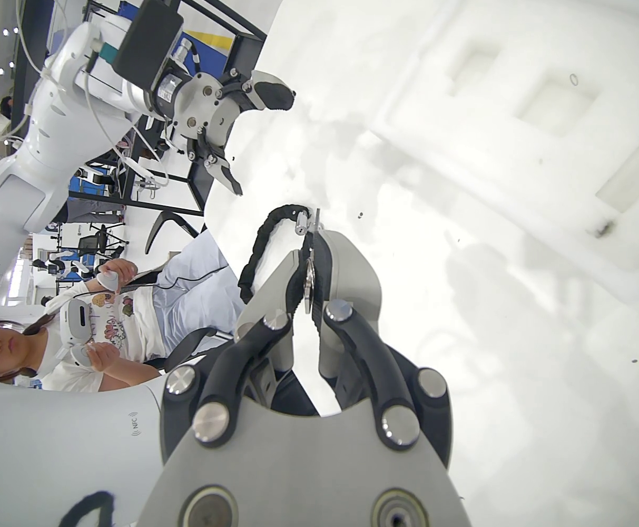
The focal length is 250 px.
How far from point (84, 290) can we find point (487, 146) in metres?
1.200

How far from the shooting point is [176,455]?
54mm

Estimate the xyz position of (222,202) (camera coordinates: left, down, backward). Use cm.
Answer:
(25.7, -15.8, -64.3)

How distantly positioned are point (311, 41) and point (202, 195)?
0.976m

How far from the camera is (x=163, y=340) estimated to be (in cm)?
83.7

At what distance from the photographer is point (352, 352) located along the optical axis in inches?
3.14

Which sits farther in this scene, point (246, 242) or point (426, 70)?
point (246, 242)

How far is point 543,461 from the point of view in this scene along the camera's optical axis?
22.3 cm

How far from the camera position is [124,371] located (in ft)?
2.330

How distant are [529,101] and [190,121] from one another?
342mm

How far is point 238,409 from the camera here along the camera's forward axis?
0.209 ft

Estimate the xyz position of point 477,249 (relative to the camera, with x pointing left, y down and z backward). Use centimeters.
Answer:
(-16.7, -1.5, -26.6)

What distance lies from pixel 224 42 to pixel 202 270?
90.01 inches

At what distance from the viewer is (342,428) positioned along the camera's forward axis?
60mm

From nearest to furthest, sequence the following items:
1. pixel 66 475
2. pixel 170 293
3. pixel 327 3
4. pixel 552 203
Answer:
pixel 552 203 < pixel 66 475 < pixel 327 3 < pixel 170 293

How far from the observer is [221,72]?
1.836m

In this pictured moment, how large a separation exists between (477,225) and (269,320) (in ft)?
0.867

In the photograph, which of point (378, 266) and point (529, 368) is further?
point (378, 266)

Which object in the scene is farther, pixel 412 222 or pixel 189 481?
pixel 412 222

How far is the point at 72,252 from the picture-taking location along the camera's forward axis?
4.052 m

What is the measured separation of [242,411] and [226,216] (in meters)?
0.619

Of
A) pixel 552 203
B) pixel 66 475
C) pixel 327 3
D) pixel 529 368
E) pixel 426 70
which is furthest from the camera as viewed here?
pixel 327 3

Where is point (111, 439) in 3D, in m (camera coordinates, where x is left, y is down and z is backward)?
(0.308, 0.262, -0.355)
